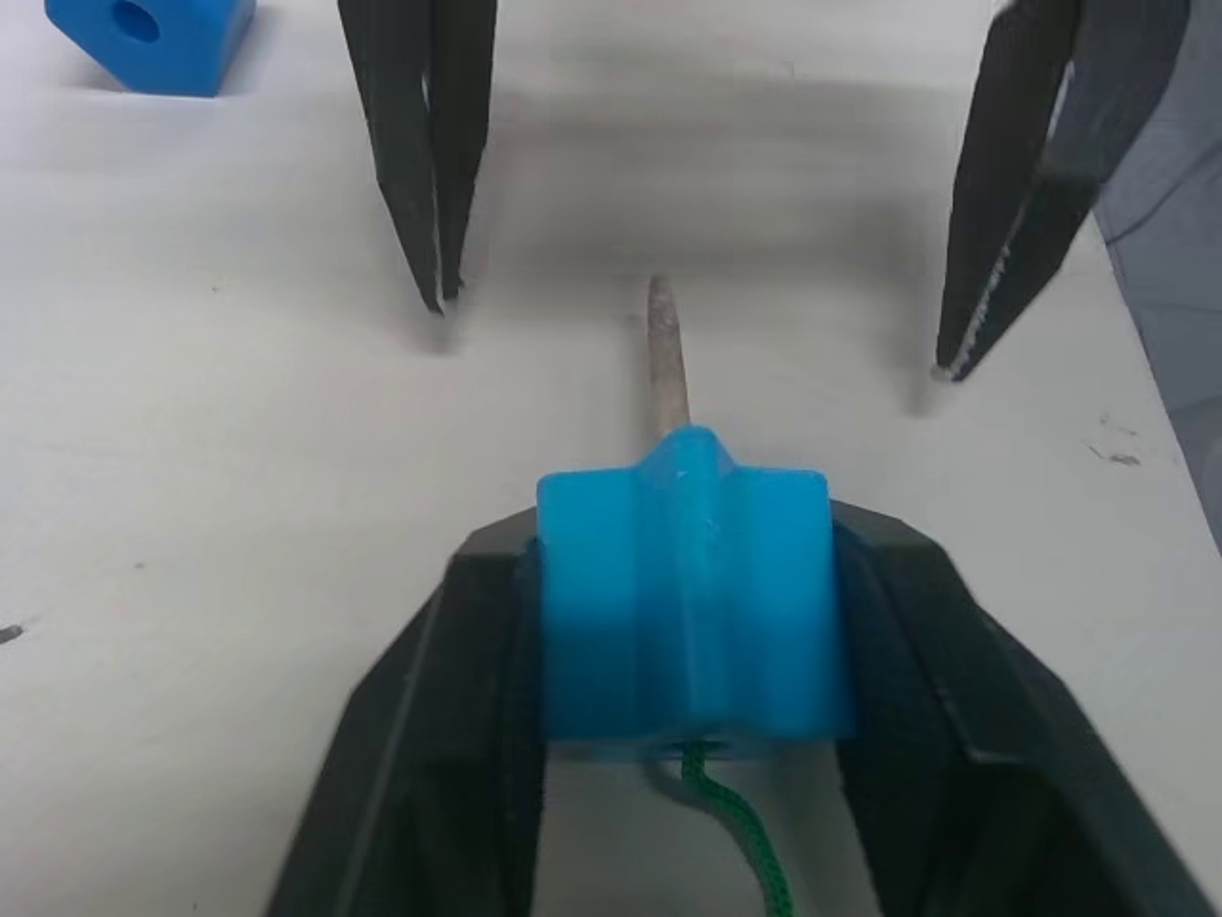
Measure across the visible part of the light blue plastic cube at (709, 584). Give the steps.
Physical span: about 3.1 cm
Edge pixels: (543, 596), (835, 576)
Apparent span = sqrt((835 - 543)^2 + (596 - 576)^2) = 293 px
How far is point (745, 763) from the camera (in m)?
0.090
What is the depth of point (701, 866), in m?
0.084
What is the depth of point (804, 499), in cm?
8.1
